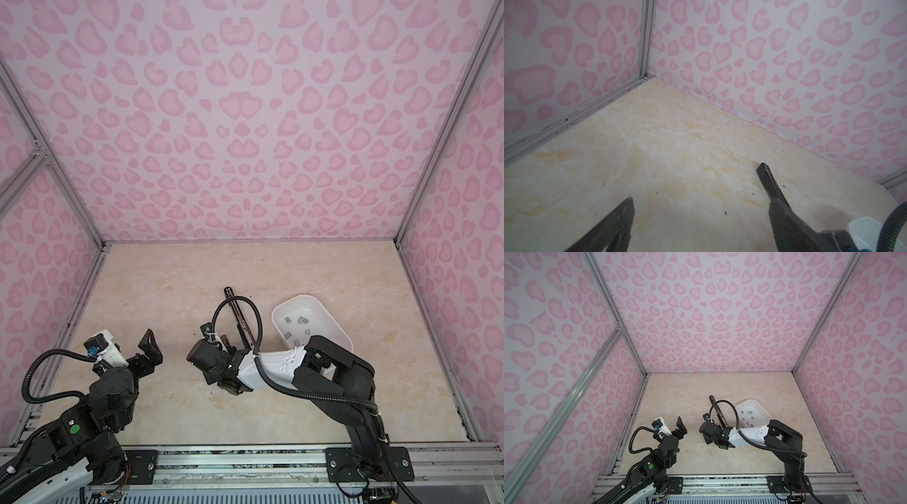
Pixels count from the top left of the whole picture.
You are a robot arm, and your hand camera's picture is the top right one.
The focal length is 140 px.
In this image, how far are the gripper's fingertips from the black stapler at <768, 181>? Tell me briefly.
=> Looks like 341 mm.
